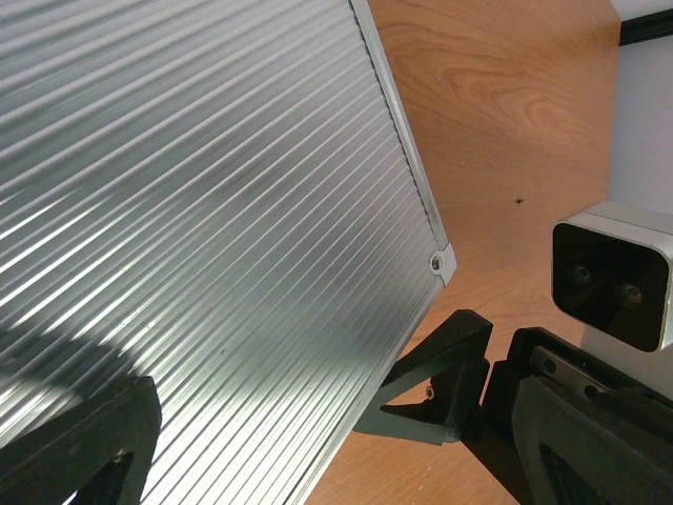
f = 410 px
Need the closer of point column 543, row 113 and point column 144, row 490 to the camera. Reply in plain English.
Looking at point column 543, row 113 and point column 144, row 490, the camera sits closer to point column 144, row 490.
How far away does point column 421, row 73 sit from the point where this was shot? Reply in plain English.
Point column 421, row 73 appears at a camera distance of 0.270 meters.
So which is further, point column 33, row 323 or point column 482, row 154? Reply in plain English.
Of point column 33, row 323 and point column 482, row 154, the more remote from the camera is point column 482, row 154.
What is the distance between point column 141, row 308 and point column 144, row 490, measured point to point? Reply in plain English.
Point column 141, row 308 and point column 144, row 490 are 0.044 meters apart.
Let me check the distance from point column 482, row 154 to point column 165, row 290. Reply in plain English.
The estimated distance from point column 165, row 290 to point column 482, row 154 is 0.308 meters.
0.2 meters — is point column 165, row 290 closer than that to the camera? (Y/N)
Y.
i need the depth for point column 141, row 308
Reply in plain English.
Looking through the camera, point column 141, row 308 is about 0.092 meters away.
